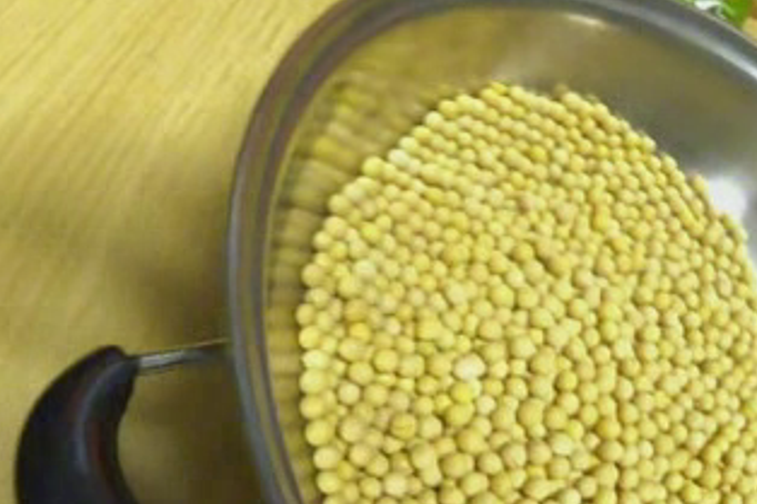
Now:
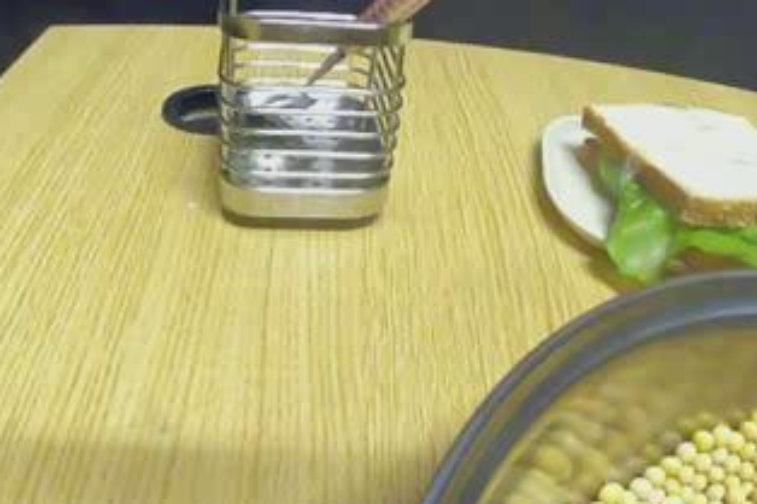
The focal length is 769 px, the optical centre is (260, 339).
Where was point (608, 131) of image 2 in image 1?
out of view
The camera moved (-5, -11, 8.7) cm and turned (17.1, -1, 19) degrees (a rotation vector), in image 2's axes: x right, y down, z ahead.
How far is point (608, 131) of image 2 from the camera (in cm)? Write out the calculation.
In image 1: out of view, so can't triangulate
Depth by eye ≈ 29.6 cm
